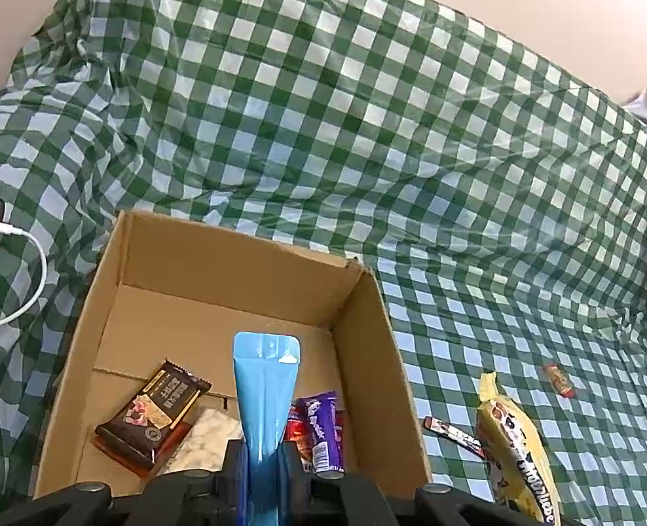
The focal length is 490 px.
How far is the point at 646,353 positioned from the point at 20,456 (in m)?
1.208

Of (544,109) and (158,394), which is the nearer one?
(158,394)

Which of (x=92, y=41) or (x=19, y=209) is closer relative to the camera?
(x=19, y=209)

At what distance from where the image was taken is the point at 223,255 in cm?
52.6

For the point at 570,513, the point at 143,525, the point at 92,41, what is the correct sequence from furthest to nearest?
the point at 92,41
the point at 570,513
the point at 143,525

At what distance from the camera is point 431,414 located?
1.928 feet

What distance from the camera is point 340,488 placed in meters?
0.093

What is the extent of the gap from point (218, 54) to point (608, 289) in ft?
3.110

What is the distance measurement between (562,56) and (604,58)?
0.126 metres

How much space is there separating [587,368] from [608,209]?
0.355 m

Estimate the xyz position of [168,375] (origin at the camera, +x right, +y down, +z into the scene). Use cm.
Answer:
(-14.4, 10.3, 42.9)

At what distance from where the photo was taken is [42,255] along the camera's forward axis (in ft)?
1.331

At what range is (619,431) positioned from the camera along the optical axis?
2.316ft

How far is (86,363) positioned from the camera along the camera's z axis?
381 mm

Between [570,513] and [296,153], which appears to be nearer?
[570,513]

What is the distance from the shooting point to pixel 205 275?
537 millimetres

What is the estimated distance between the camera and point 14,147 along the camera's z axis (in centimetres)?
44.7

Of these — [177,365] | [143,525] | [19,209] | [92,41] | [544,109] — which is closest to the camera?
[143,525]

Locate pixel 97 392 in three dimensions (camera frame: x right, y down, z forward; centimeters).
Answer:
(-20.8, 11.6, 40.5)

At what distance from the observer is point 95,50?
64.2 cm

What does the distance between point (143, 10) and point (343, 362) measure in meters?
0.589

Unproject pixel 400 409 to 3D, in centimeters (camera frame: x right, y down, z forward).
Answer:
(7.0, 12.7, 41.5)

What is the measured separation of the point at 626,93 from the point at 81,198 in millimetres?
1174
